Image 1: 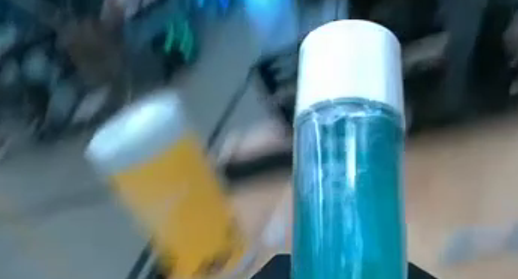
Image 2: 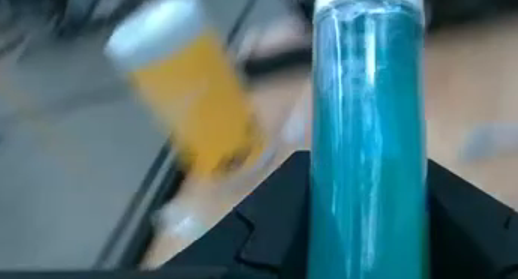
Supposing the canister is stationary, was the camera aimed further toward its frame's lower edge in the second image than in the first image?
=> yes
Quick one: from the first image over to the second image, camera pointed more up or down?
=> down
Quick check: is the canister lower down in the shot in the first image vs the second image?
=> yes
